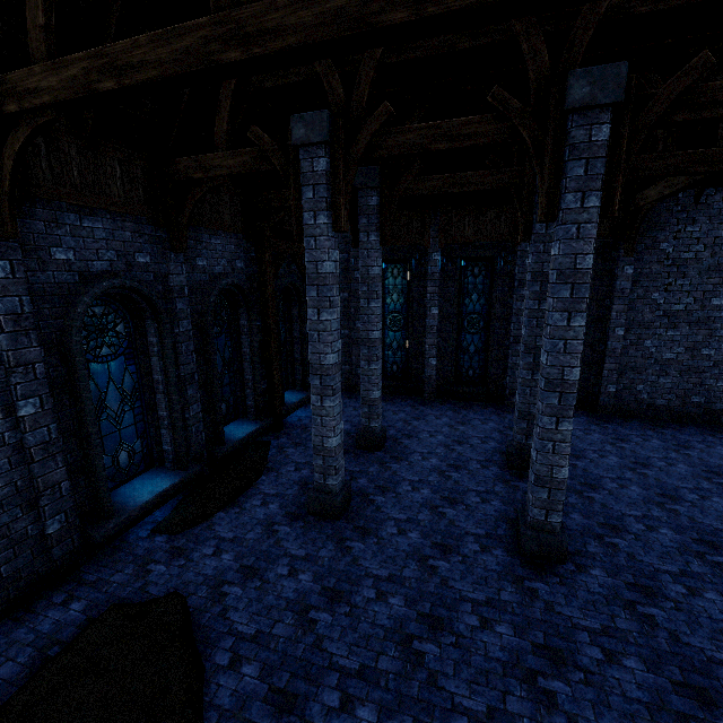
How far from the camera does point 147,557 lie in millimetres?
6312

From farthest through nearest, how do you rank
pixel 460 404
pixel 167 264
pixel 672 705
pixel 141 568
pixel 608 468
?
pixel 460 404, pixel 608 468, pixel 167 264, pixel 141 568, pixel 672 705

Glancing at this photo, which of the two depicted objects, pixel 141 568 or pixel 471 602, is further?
pixel 141 568

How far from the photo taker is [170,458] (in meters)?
7.84

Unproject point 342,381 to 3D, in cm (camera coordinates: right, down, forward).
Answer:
(-79, 84, 1539)

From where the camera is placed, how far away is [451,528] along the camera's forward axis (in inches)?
274

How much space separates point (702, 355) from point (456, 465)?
8.95m

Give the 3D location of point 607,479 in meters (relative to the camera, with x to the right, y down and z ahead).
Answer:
(5.82, 2.80, 8.56)

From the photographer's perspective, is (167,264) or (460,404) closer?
(167,264)

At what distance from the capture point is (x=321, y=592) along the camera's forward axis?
557 cm

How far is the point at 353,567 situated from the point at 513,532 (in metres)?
3.12

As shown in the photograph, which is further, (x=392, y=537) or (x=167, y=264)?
(x=167, y=264)

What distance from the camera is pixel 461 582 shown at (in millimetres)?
5719

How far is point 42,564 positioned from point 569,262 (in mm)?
9155

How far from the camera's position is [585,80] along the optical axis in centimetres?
460

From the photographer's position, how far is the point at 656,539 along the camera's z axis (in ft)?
21.7

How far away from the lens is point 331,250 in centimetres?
627

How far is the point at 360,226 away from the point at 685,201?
9.80m

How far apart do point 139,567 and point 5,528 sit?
1.97 m

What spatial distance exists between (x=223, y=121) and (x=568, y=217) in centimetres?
611

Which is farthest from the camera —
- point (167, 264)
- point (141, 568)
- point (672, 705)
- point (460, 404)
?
point (460, 404)

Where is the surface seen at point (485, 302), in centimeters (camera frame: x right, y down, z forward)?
(457, -219, 1337)

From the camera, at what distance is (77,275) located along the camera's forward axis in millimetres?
5852
